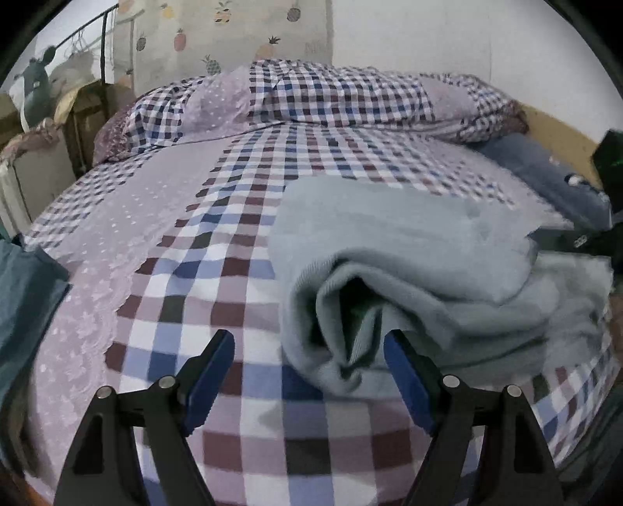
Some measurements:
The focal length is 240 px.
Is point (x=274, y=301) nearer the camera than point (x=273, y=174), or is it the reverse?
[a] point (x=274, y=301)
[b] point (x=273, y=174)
[a]
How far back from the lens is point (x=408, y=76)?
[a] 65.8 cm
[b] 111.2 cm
[a]
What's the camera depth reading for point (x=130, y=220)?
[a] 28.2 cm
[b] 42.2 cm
[a]
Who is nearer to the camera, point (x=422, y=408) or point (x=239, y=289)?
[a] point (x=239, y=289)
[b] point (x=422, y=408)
[b]
